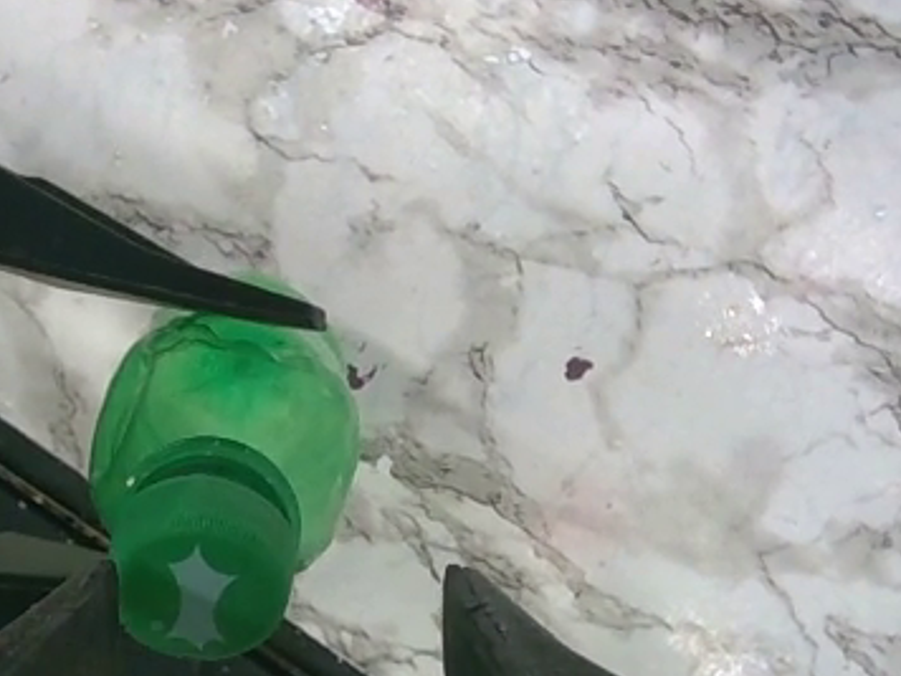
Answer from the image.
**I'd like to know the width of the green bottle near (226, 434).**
53 mm.

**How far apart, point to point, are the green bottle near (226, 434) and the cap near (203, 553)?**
39 mm.

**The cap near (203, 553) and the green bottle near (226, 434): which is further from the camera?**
The green bottle.

